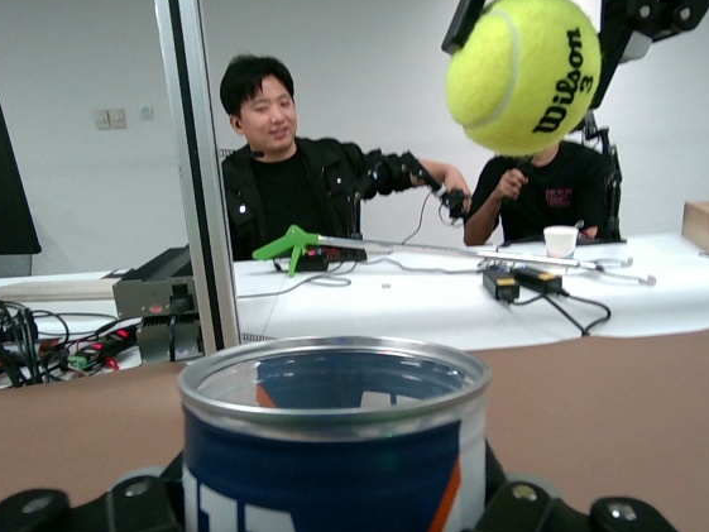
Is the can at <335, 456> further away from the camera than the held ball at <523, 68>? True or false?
False
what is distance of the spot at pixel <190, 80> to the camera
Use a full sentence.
The distance between the camera and the spot at pixel <190, 80> comes out to 20.3 inches.
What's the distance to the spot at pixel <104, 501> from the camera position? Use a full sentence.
The estimated depth of the spot at pixel <104, 501> from the camera is 4.5 inches.
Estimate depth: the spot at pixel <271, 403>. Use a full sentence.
The camera sees the spot at pixel <271, 403> at a depth of 5.7 inches.
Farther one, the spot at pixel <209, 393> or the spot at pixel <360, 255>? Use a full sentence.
Comparing how far the spot at pixel <209, 393> and the spot at pixel <360, 255> are from the camera, the farther is the spot at pixel <360, 255>.
